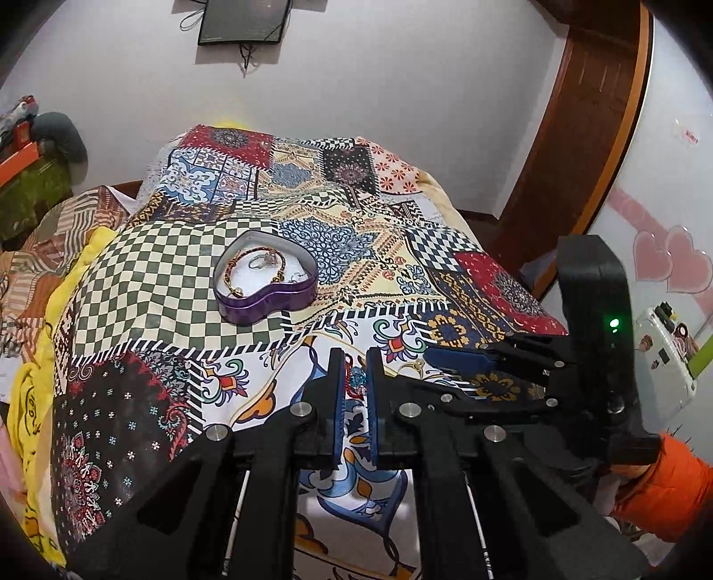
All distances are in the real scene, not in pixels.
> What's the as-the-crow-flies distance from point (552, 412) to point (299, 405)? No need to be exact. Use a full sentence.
Point (552, 412) and point (299, 405) sit about 0.12 m from each other.
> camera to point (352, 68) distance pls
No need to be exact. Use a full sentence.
The photo places point (352, 68) at a depth of 1.08 m.
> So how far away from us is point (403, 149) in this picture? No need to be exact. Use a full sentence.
From the lens, point (403, 149) is about 1.53 m away.
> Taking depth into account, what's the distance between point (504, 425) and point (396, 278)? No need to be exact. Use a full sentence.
The distance of point (504, 425) from point (396, 278) is about 0.19 m.
